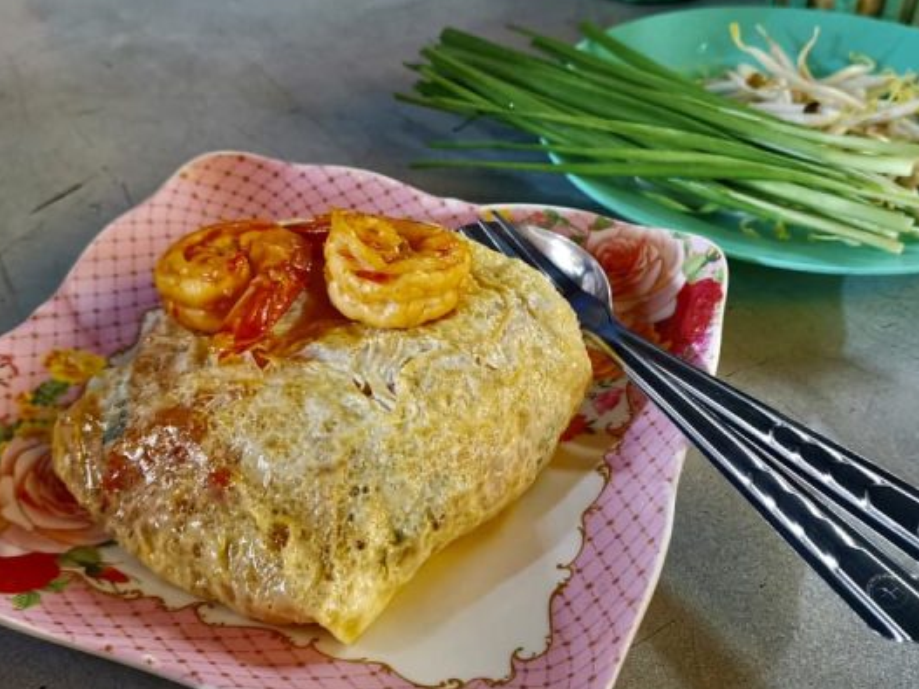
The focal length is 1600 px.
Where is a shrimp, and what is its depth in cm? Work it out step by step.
Position in the image: (234, 279)
Opposite edges: (161, 297), (311, 259)
Span in pixels = sqrt((311 - 161)^2 + (297 - 259)^2) = 155 px
True span: about 4.6 cm
Distance from the camera = focal length * true span / span in pixels = 1600 * 4.6 / 155 = 47.5 cm
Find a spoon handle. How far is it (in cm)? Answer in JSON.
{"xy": [837, 471], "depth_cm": 44.0}
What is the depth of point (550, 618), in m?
0.425
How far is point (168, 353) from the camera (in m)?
0.467
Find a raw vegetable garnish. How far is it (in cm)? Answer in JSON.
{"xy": [679, 138], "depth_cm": 58.7}
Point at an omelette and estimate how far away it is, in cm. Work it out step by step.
Position in the image: (325, 435)
Opposite edges: (89, 508), (586, 356)
Span in pixels = sqrt((586 - 89)^2 + (508 - 356)^2) = 520 px
True span: about 14.4 cm
Distance from the camera = focal length * true span / span in pixels = 1600 * 14.4 / 520 = 44.3 cm
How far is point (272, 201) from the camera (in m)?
0.571
